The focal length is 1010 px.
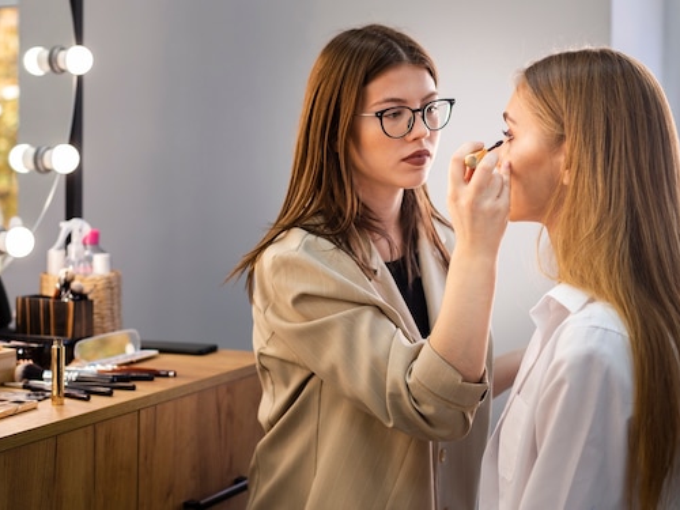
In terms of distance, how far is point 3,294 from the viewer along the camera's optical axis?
2039 millimetres

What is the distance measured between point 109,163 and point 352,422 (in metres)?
1.22

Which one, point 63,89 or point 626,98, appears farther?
point 63,89

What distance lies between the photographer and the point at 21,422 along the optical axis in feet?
4.48

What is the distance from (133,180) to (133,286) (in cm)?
25

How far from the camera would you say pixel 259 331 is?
150 centimetres

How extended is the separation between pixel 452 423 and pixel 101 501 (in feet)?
1.72

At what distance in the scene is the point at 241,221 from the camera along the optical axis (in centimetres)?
230

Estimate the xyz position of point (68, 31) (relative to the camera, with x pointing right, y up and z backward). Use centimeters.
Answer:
(-56, 46, -210)

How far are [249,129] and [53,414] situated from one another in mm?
1013

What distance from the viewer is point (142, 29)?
2349 mm

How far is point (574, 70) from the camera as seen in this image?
3.81 feet

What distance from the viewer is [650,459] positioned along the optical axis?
1.01 metres

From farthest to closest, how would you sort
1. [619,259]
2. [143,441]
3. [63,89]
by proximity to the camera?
1. [63,89]
2. [143,441]
3. [619,259]

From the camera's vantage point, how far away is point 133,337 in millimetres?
1857

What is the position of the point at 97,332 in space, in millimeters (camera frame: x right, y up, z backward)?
(-458, -146, -1919)

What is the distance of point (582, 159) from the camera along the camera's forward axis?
1.14m

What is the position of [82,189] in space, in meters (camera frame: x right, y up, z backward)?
(-0.58, 0.15, -2.29)

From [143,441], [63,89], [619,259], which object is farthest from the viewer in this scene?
[63,89]

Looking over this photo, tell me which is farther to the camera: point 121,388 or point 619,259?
point 121,388

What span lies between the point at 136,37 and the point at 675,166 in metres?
1.54

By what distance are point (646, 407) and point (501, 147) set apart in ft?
1.32

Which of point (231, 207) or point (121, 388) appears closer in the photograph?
point (121, 388)
